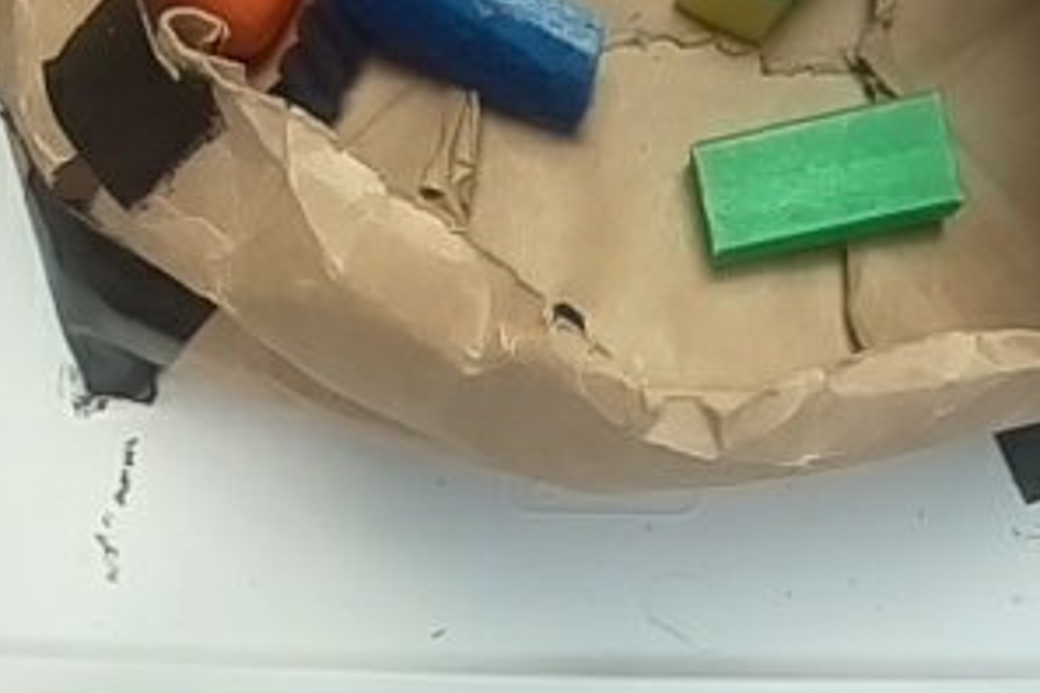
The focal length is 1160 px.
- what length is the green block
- I'd guess 6.1 centimetres.
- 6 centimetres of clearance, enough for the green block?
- yes
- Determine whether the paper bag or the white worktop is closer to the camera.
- The paper bag is closer to the camera.
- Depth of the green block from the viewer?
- It's roughly 27.2 centimetres from the lens.
